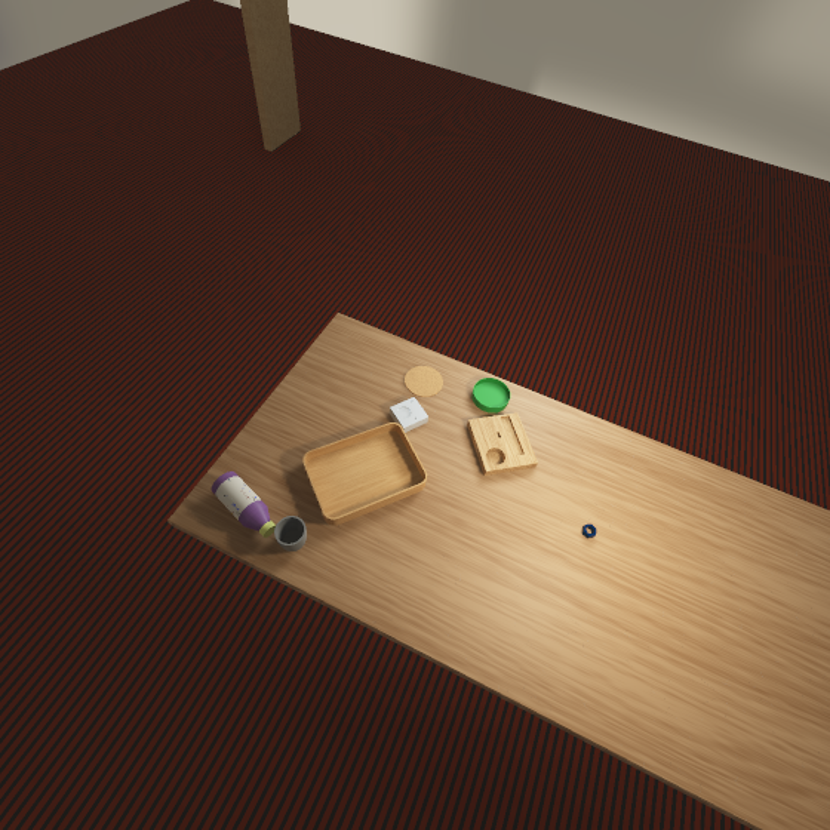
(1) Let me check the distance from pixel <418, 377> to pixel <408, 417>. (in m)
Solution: 0.137m
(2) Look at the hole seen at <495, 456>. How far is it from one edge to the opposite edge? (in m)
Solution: 0.043m
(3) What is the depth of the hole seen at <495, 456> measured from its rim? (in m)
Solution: 0.019m
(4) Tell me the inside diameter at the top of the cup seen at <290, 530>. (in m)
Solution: 0.051m
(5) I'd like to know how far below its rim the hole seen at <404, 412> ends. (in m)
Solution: 0.003m
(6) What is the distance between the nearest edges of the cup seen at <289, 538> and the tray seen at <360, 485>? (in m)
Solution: 0.042m
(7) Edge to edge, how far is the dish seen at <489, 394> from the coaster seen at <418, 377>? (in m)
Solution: 0.075m
